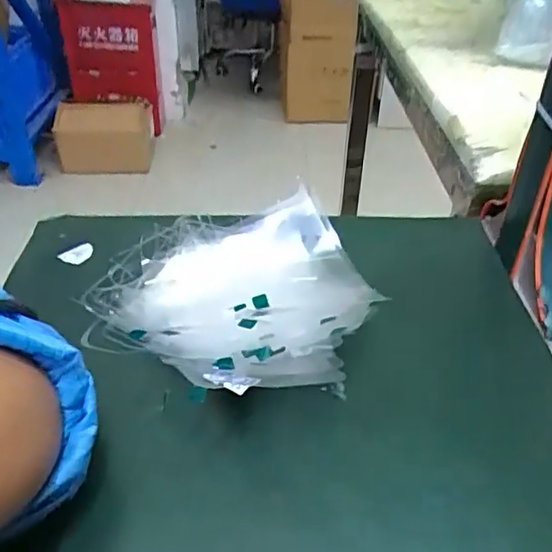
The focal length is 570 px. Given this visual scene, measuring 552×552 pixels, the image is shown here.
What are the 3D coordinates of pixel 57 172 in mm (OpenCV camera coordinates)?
(-807, -384, 2103)

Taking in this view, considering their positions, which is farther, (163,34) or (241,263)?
(163,34)

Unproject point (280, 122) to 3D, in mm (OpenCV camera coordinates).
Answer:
(20, -672, 2492)

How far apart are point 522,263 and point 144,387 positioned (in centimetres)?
26.0

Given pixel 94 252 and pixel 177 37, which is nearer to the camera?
pixel 94 252

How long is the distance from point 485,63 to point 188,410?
55.2 centimetres

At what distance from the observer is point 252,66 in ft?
7.874

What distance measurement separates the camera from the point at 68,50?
2052 mm

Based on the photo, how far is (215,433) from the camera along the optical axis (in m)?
0.298

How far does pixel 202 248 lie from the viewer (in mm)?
383

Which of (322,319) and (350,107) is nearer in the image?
(322,319)

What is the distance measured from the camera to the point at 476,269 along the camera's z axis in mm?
415

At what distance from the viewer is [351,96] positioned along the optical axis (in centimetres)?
195.4

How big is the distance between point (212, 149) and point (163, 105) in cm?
23.7

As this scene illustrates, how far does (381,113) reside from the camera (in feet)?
7.166

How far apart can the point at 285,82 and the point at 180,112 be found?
0.426 m

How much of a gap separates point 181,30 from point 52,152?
2.134 ft

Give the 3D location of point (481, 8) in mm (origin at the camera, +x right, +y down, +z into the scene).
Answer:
(329, -428, 910)

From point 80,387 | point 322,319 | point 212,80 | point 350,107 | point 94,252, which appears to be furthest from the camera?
point 212,80

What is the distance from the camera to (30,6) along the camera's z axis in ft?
5.913

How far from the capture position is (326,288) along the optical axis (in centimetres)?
33.0

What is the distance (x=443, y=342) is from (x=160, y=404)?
0.206 metres

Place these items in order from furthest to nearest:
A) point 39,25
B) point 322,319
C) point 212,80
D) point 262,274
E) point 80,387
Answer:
point 212,80 → point 39,25 → point 262,274 → point 322,319 → point 80,387
